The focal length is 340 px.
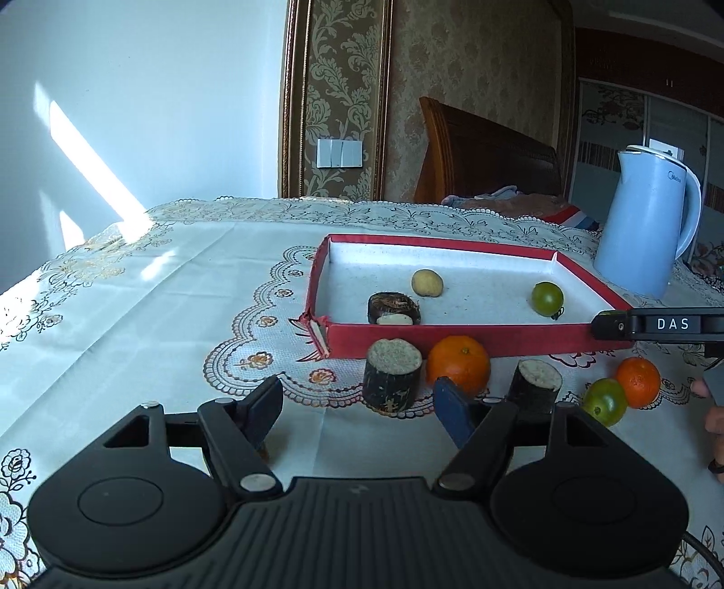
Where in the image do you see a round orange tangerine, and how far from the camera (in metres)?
(458,364), 0.196 metres

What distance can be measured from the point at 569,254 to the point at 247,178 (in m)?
0.820

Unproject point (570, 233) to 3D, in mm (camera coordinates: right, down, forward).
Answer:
(487, -157, 659)

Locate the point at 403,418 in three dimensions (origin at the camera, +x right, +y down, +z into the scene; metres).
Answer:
(0.027, 0.069, 0.192)

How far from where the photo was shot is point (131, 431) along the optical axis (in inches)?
2.98

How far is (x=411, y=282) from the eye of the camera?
0.329 meters

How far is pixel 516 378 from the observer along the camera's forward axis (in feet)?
0.619

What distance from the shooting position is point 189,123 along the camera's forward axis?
719 mm

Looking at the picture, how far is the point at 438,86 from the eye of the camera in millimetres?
1213

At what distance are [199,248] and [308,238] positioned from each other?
15.4 cm

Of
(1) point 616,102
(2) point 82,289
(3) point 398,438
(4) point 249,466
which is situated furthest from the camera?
(1) point 616,102

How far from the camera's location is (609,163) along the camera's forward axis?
2.607 metres

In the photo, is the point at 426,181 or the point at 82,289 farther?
the point at 426,181

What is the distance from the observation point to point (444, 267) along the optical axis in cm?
39.8

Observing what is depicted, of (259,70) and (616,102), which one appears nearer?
(259,70)

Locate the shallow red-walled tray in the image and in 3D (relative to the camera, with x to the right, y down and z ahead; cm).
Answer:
[483,291], at (13.4, -1.2, 34.9)

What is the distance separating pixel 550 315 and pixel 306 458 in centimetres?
26.5

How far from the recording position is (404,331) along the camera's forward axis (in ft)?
0.713

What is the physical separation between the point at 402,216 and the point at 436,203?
713 mm
